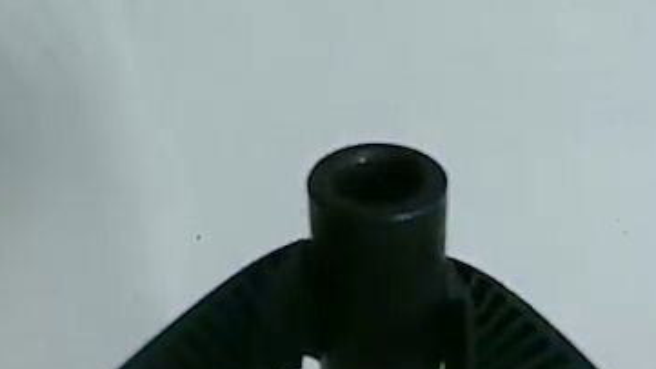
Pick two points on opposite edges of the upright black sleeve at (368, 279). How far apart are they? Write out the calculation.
Real span ≈ 2.4 cm
Opposite edges: (305, 283), (456, 275)
Span in pixels = sqrt((456 - 305)^2 + (283 - 275)^2) = 151 px
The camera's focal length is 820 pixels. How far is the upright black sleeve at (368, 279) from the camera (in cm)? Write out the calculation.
Depth = focal length * real span / span in pixels = 820 * 2.4 / 151 = 13.0 cm
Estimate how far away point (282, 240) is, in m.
0.258
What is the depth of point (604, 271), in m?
0.274
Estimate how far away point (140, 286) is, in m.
0.251
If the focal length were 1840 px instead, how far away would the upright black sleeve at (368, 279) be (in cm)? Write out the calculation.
Depth = focal length * real span / span in pixels = 1840 * 2.4 / 151 = 29.2 cm
